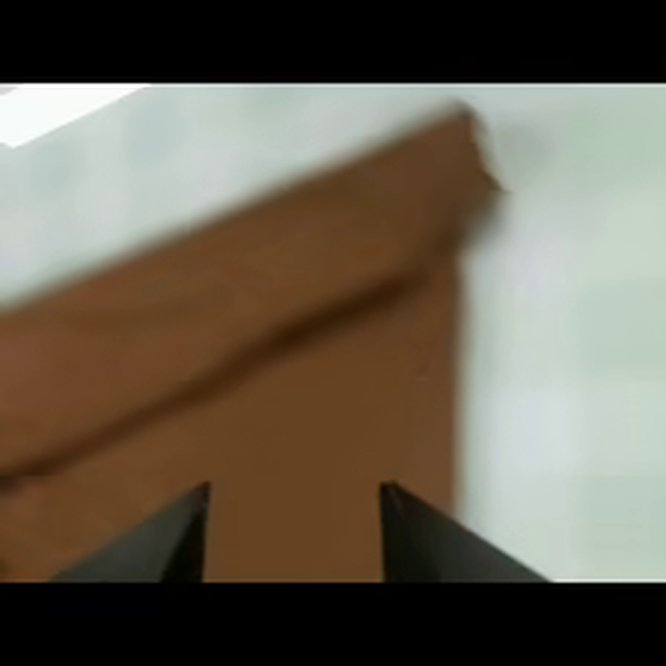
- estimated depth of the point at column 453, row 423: 300 mm
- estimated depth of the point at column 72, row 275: 411 mm
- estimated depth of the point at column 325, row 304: 323 mm
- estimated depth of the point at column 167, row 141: 365 mm
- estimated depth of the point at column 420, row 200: 295 mm
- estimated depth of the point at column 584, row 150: 261 mm
